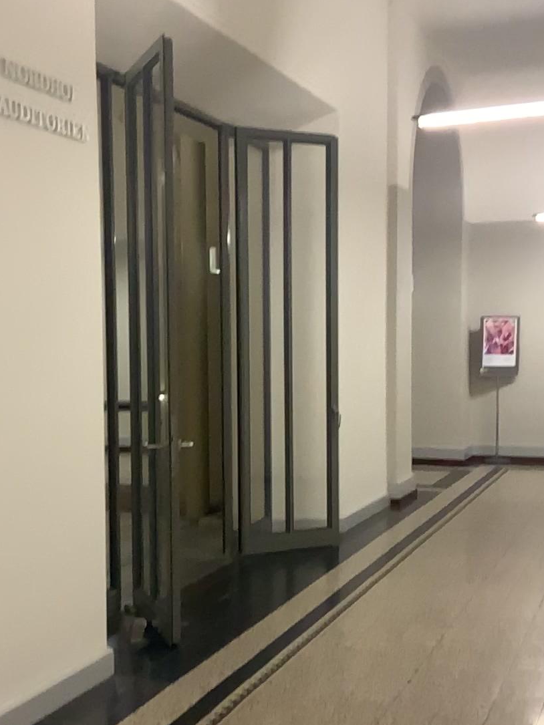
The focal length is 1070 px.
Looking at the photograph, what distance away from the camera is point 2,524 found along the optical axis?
4.24m

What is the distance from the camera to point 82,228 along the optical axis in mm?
4801

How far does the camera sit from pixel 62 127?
4.66 m

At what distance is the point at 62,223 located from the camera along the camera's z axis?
4.65 meters

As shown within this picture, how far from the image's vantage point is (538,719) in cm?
442

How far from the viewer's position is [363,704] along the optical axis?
4584 mm

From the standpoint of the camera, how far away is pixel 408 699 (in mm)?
4641

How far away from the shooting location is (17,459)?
171 inches
